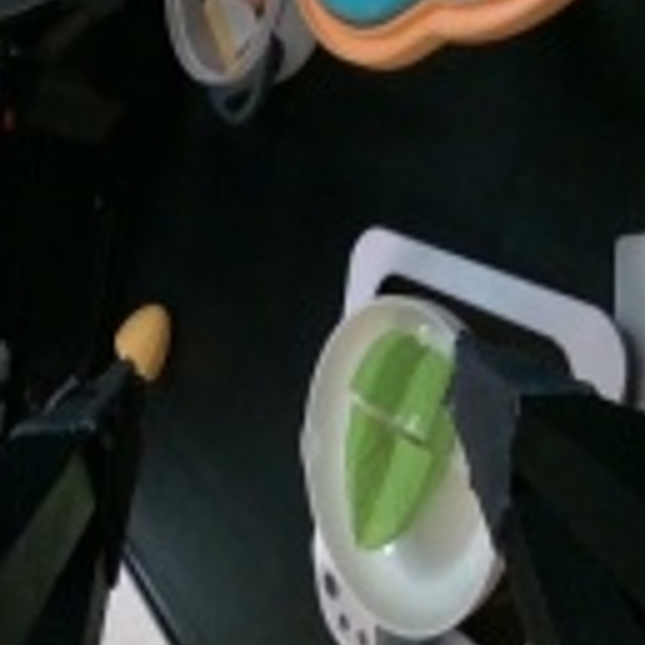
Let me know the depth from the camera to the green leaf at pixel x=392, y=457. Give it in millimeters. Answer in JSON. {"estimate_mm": 368}
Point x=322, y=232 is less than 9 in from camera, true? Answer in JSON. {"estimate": false}
